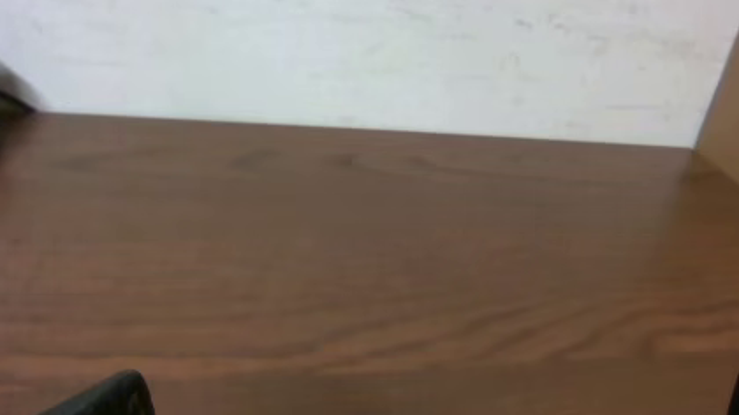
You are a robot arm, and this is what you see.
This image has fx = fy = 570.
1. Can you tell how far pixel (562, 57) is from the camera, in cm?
About 59.0 cm.
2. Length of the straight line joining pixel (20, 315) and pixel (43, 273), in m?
About 0.038 m.
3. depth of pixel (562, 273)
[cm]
About 41.3 cm.
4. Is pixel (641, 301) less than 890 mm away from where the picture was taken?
Yes.
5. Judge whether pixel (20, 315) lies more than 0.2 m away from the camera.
Yes.
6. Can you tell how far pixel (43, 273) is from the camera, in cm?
About 36.7 cm.
